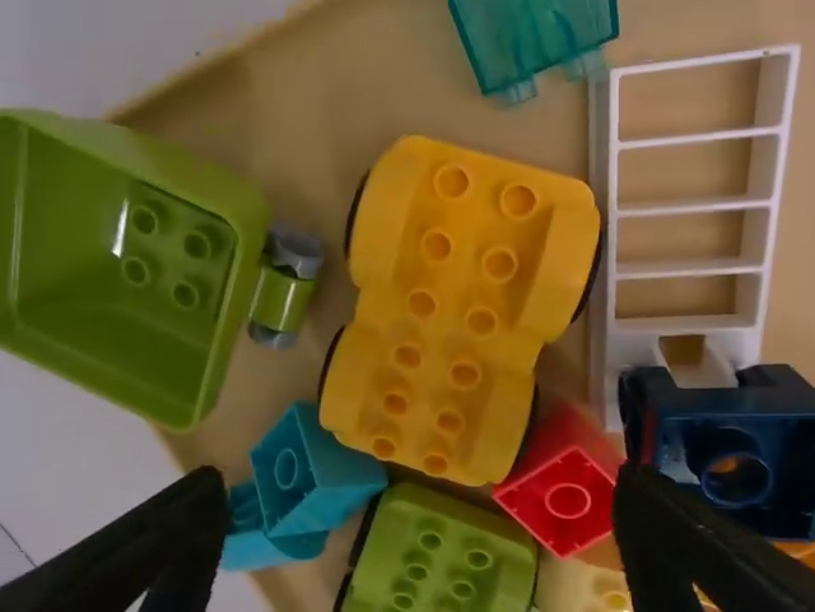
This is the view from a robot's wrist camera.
### Suppose the picture were reflected as in a mirror. Where would the gripper sit relative to the red block near column 560, row 481, right or left?
right

### Seen from the camera, which direction should I sweep my arm to get from the dark blue block near column 731, row 446 over to the red block near column 560, row 481: left or right?
left

### To stop the dark blue block near column 731, row 446 from being pushed sideways into the green bin block near column 127, row 268, which side of the dark blue block near column 731, row 446 should a stopper go on, left or right, as the camera sees it?
left

### Does a band rising from the image's bottom edge touch the green bin block near column 127, row 268 before it touches the dark blue block near column 731, row 446?
no

